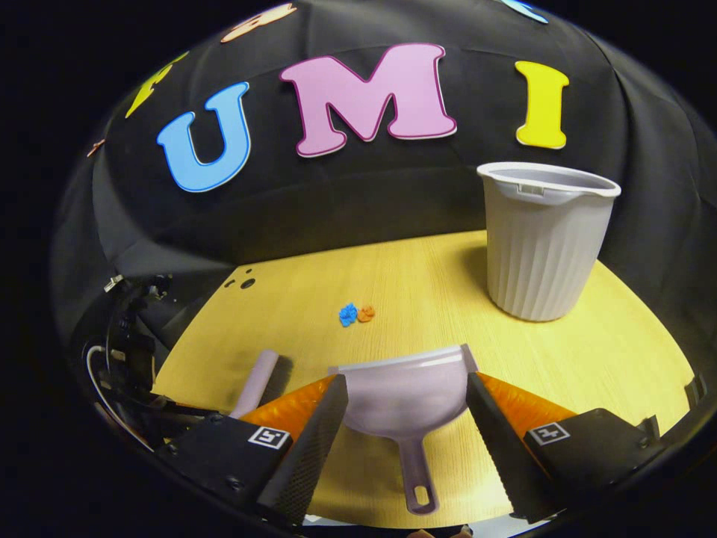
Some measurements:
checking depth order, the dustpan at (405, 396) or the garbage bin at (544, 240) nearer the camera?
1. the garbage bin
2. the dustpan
1. the garbage bin
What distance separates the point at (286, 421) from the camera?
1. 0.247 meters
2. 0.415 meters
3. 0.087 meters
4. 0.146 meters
3. 0.087 meters
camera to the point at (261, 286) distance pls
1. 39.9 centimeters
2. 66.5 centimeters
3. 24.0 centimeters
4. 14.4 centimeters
2. 66.5 centimeters
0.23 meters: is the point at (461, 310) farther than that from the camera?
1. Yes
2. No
1. Yes
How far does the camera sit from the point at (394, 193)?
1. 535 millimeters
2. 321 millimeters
1. 535 millimeters
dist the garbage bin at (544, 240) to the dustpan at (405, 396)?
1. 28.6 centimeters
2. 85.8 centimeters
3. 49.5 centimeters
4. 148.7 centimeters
1. 28.6 centimeters
